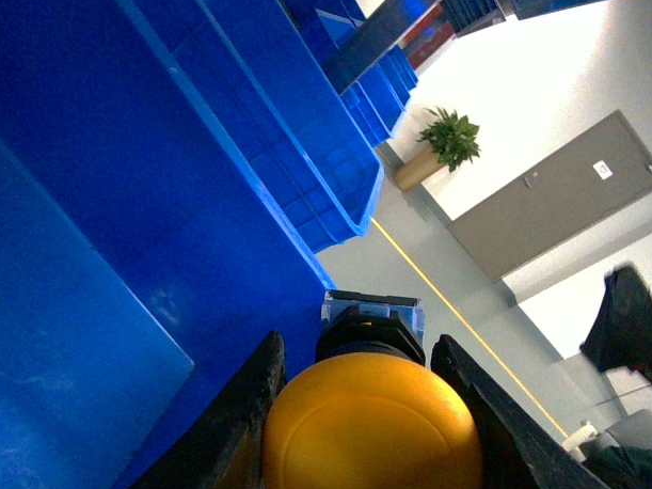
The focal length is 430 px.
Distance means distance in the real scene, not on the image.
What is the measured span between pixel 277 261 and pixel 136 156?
5.43 inches

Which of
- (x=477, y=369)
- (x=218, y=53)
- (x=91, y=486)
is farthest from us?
(x=218, y=53)

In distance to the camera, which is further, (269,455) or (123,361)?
(123,361)

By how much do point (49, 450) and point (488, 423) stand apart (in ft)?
1.081

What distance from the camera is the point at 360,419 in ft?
0.227

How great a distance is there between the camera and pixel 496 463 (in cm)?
7.1

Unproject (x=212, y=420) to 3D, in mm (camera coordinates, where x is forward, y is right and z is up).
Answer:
(70, -19, -29)

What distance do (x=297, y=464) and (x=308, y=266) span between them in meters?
0.277

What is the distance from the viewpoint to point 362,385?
0.230 feet

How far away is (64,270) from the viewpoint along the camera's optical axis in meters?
0.356

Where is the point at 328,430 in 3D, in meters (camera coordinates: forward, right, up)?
(0.070, 0.000, -0.031)

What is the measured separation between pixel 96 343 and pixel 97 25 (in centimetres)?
24.5

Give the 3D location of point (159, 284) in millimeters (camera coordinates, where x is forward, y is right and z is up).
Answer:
(385, -152, -37)

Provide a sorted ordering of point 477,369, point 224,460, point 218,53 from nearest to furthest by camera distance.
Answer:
point 224,460 → point 477,369 → point 218,53

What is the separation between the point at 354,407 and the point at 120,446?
0.334 meters

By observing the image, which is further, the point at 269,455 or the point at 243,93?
the point at 243,93

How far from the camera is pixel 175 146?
318mm

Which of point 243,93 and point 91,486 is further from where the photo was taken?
point 243,93

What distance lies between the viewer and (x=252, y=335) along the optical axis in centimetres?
38.6

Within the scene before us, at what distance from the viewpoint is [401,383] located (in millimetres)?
71

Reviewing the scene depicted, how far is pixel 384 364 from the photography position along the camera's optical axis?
74mm

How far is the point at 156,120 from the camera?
0.312 meters

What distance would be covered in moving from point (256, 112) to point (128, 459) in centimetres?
35.3
